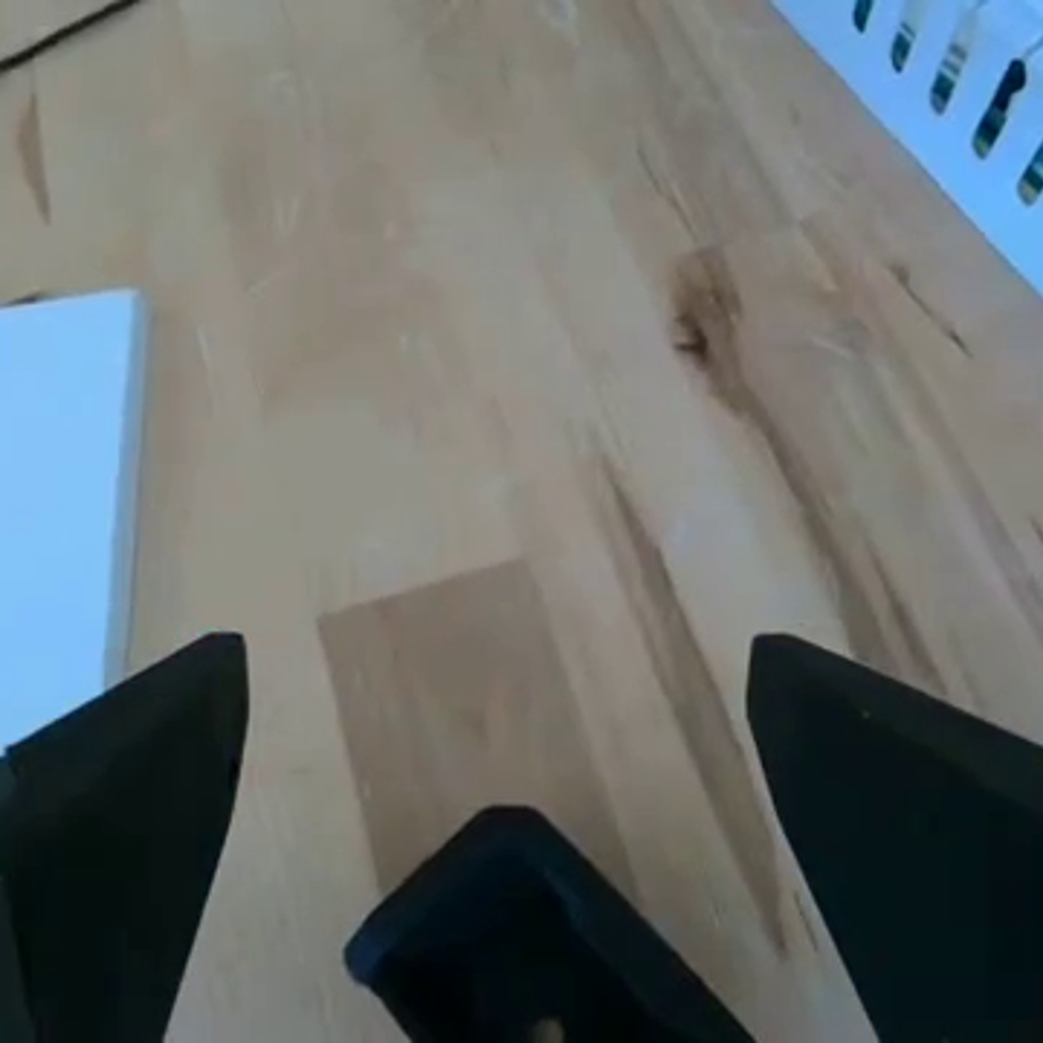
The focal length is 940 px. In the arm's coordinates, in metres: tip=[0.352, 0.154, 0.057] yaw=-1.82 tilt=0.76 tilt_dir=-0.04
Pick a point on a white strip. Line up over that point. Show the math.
White strip: at (7, 604)
Spot straight below the gripper: (555, 760)
Offset right in the picture ≈ -0.108 m
Offset up in the picture ≈ 0.032 m
Picture right, in the arm's axes = (cos(yaw), sin(yaw)) = (cos(-1.82), sin(-1.82)) = (-0.247, -0.969)
Picture up, in the arm's axes = (-sin(yaw), cos(yaw)) = (0.969, -0.247)
Move = offset right · picture right + offset up · picture up = -0.108 · (-0.247, -0.969) + 0.032 · (0.969, -0.247) = (0.058, 0.097) m
New position = tip + move = (0.352, 0.154) + (0.058, 0.097) = (0.410, 0.251) m
Distance to move = √(0.058² + 0.097²) = 0.113 m
Already lined up (within 0.02 m)? 0.113 ≥ 0.02, so no
